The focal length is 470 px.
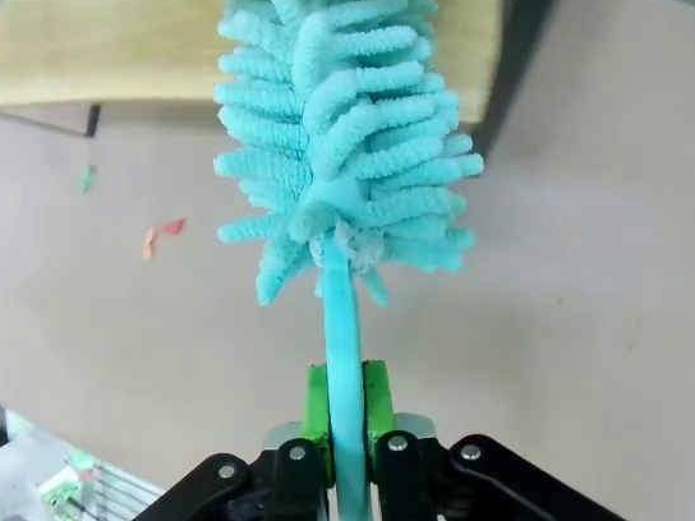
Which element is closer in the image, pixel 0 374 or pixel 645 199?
pixel 645 199

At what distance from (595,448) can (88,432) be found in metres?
0.527

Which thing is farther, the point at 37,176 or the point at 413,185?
the point at 37,176

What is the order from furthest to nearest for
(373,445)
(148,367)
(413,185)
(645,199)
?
(148,367) → (645,199) → (413,185) → (373,445)

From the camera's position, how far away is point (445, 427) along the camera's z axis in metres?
0.376

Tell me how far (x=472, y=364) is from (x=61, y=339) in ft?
1.434

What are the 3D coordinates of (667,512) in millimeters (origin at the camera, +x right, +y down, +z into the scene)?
(298, 231, 310)

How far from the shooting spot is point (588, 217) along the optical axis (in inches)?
13.30

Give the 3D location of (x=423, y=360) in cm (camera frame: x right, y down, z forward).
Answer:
(6.4, 8.4, 38.1)

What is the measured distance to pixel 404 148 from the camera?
13.2cm

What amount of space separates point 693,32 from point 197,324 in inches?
20.50

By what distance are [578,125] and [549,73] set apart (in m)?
0.049

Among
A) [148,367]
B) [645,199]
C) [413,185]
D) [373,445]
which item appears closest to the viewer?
[373,445]

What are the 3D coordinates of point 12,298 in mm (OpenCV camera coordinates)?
(-412, 47, 469)

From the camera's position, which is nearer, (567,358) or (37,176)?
(567,358)

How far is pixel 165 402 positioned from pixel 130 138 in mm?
263

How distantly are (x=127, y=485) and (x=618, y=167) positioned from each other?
0.715m

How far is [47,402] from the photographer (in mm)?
469

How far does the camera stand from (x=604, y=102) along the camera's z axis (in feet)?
1.070

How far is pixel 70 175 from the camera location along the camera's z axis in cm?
43.5

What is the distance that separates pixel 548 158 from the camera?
0.346 meters

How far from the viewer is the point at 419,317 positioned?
381 millimetres

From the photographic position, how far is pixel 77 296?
449 millimetres
